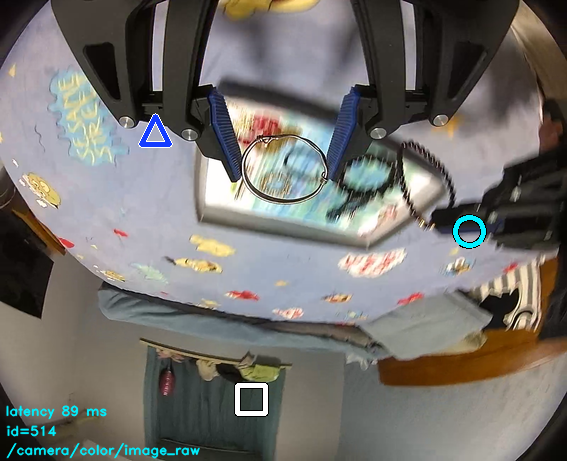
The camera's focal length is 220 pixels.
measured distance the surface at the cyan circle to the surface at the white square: 2974 mm
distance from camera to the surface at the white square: 2100 mm
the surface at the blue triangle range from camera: 193 mm
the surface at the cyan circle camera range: 115 mm
